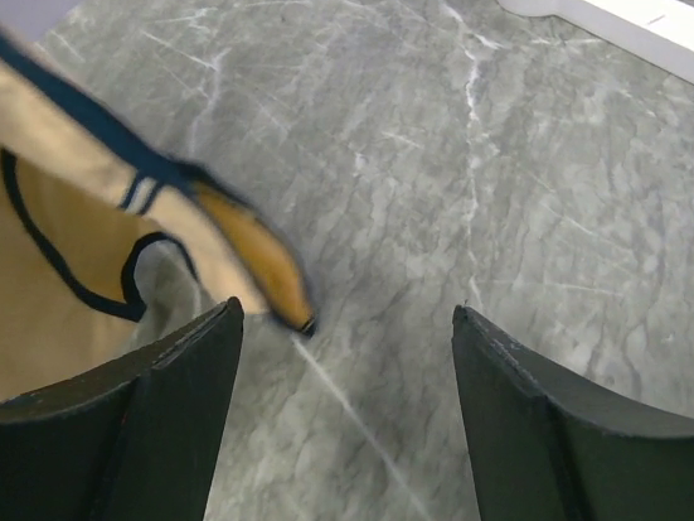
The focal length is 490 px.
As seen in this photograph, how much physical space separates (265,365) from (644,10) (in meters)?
0.290

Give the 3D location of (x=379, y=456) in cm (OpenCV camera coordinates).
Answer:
(1.4, 8.3, 20.9)

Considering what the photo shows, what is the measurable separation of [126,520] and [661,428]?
83 millimetres

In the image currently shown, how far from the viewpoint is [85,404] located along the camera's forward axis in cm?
7.4

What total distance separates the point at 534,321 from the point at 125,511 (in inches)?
7.32

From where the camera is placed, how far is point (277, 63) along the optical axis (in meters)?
0.353

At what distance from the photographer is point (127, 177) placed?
5.77 inches

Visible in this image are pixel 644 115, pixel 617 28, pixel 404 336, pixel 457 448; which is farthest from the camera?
pixel 617 28

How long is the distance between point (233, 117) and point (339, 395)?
0.205 metres

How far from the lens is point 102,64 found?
1.317ft

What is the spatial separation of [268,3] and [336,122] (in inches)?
6.13

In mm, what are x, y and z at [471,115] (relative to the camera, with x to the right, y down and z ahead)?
(74, -86, 289)

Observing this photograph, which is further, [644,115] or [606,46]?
[606,46]

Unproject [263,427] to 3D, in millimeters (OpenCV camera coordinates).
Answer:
(-38, 76, 226)

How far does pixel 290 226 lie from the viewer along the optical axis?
0.278m

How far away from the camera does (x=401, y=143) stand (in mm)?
290

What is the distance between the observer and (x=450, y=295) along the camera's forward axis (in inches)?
9.32

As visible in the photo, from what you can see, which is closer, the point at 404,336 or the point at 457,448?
the point at 457,448

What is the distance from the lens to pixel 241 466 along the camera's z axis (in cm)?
22.0

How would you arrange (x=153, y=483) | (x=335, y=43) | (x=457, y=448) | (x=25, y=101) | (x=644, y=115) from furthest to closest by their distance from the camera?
(x=335, y=43), (x=644, y=115), (x=457, y=448), (x=25, y=101), (x=153, y=483)

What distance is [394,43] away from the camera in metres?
0.336

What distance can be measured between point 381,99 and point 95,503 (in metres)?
0.282
